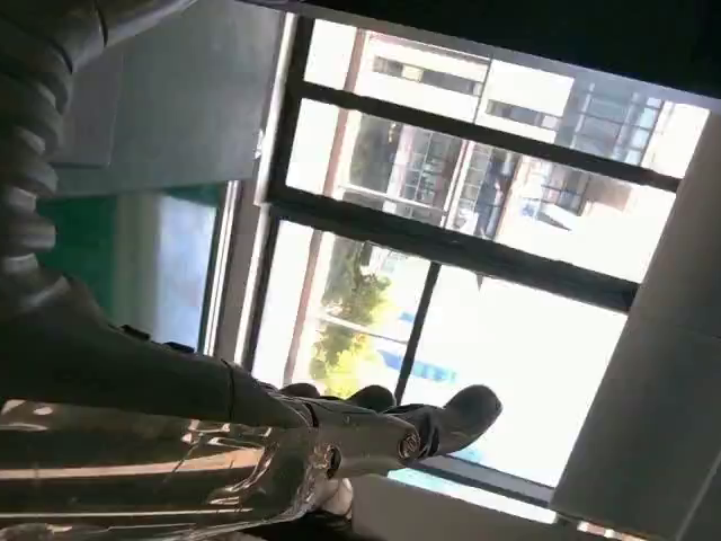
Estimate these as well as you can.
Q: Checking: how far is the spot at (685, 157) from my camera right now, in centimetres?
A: ~236.6 centimetres.
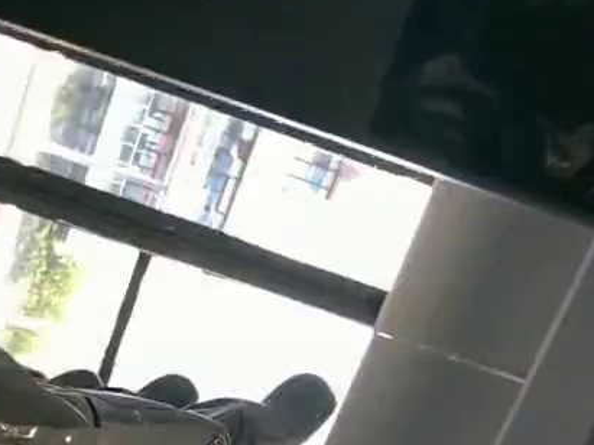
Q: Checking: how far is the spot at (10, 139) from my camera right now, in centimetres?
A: ~253.5 centimetres.
